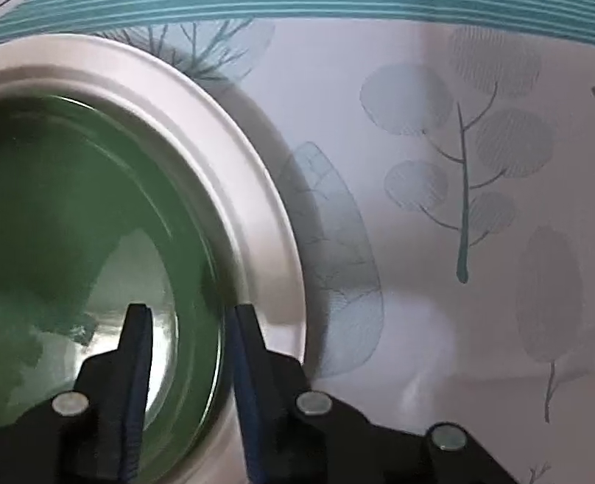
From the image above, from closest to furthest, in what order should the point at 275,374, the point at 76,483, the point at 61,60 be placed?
the point at 76,483, the point at 275,374, the point at 61,60

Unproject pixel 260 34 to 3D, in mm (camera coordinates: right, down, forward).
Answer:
(-12, -81, 163)

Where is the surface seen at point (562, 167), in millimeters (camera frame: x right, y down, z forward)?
(113, -27, 163)

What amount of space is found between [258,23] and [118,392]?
0.143m

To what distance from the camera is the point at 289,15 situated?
0.534 feet

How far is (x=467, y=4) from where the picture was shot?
16.2 cm

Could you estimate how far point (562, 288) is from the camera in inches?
6.44

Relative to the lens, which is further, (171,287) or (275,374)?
(171,287)

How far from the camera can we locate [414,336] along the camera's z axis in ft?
0.539

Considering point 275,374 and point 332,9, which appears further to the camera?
point 332,9

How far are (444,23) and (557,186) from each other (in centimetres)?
7.9

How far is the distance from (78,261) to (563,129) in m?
0.205

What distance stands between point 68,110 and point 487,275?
0.174 meters

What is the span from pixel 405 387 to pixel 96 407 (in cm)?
12.1

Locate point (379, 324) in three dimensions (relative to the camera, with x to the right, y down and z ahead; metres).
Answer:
(0.031, 0.030, 0.164)

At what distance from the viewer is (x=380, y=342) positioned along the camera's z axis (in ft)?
0.540

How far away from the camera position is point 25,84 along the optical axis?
0.482 feet

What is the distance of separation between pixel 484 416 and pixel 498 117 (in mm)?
117

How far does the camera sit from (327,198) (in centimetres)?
16.4

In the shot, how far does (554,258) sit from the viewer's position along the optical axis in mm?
163

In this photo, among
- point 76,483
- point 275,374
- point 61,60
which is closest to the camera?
point 76,483

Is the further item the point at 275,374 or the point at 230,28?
the point at 230,28

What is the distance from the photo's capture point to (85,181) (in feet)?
0.511
